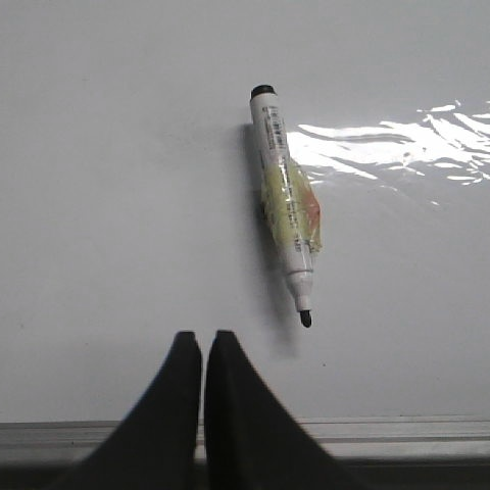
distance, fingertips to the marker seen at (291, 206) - 5.7 in
